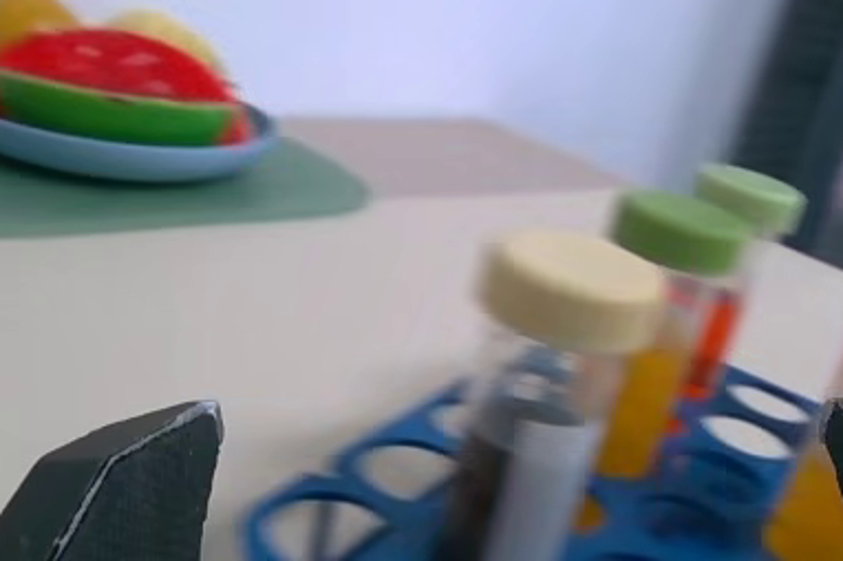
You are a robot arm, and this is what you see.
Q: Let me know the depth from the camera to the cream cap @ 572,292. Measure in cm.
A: The cream cap @ 572,292 sits about 16.6 cm away.
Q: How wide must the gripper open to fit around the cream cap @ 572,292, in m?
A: roughly 0.036 m
